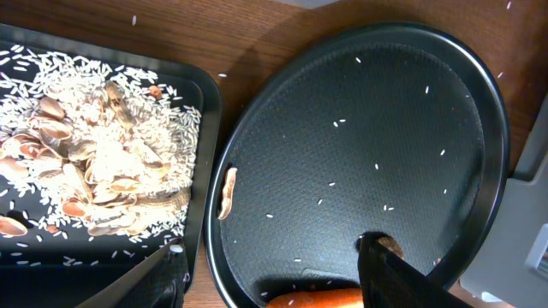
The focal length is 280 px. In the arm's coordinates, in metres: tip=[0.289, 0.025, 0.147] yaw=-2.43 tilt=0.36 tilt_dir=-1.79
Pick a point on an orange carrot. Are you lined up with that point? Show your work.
Orange carrot: pixel (337, 295)
Going straight down, the gripper lands at: (222, 156)
Gap right in the image ≈ 0.122 m
Gap up in the image ≈ -0.171 m
Image right, in the arm's axes = (cos(yaw), sin(yaw)) = (cos(-2.43), sin(-2.43)) = (-0.757, -0.653)
Image up, in the arm's axes = (-sin(yaw), cos(yaw)) = (0.653, -0.757)
Move = gap right × image right + gap up × image up = 0.122 × (-0.757, -0.653) + (-0.171) × (0.653, -0.757) = (-0.204, 0.050) m
Goal = tip + move = (0.289, 0.025) + (-0.204, 0.050) = (0.085, 0.075) m
Distance to move = √((-0.204)² + 0.050²) = 0.210 m
Lined up (within 0.02 m)? 0.210 ≥ 0.02, so no
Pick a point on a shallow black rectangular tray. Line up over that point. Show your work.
Shallow black rectangular tray: pixel (52, 283)
Going straight down, the gripper lands at: (222, 156)
Gap right in the image ≈ -0.135 m
Gap up in the image ≈ -0.095 m
Image right, in the arm's axes = (cos(yaw), sin(yaw)) = (cos(-2.43), sin(-2.43)) = (-0.757, -0.653)
Image up, in the arm's axes = (-sin(yaw), cos(yaw)) = (0.653, -0.757)
Move = gap right × image right + gap up × image up = -0.135 × (-0.757, -0.653) + (-0.095) × (0.653, -0.757) = (0.040, 0.160) m
Goal = tip + move = (0.289, 0.025) + (0.040, 0.160) = (0.329, 0.185) m
Distance to move = √(0.040² + 0.160²) = 0.165 m
Lined up to begin with (within 0.02 m)? 0.165 ≥ 0.02, so no
